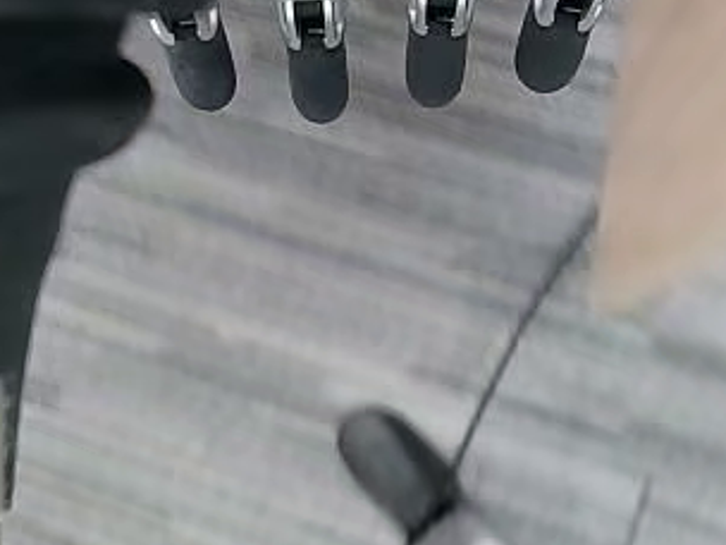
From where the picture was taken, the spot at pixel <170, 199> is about 63.1 centimetres away.
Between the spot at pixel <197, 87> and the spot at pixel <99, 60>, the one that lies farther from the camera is the spot at pixel <197, 87>.
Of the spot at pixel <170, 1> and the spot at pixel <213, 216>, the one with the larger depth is the spot at pixel <213, 216>.
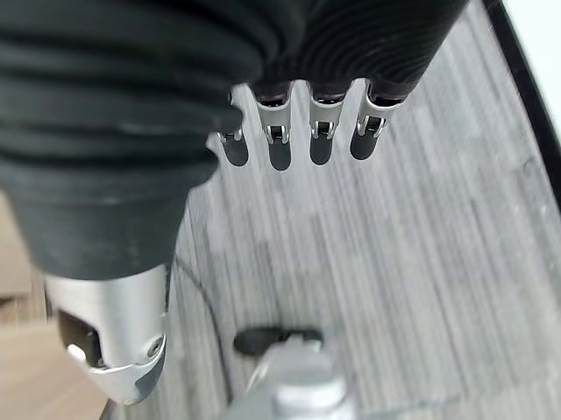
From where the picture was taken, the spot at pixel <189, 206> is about 62.8 centimetres away.
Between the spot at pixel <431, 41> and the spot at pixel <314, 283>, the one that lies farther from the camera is the spot at pixel <314, 283>.
